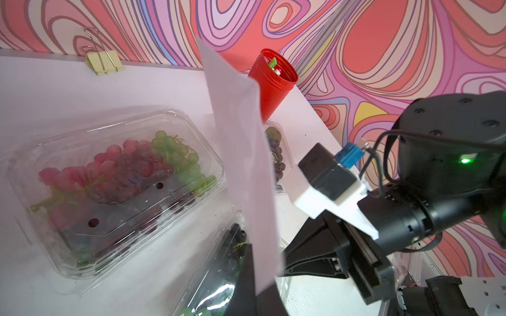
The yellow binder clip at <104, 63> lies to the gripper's left.
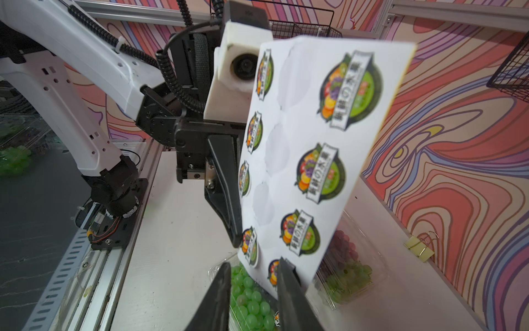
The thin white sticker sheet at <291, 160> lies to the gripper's right.
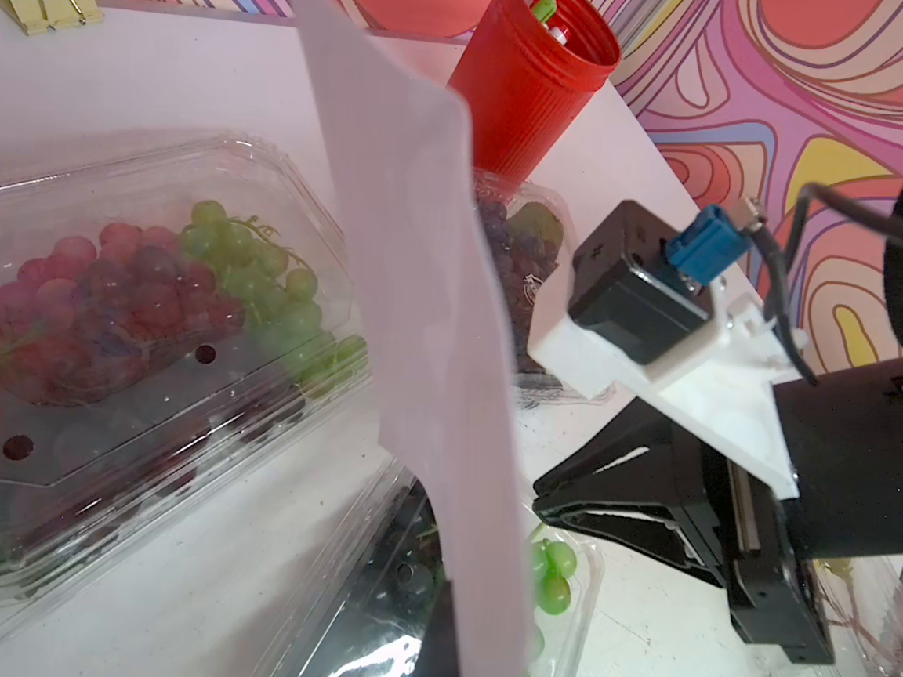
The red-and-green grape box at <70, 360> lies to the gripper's left.
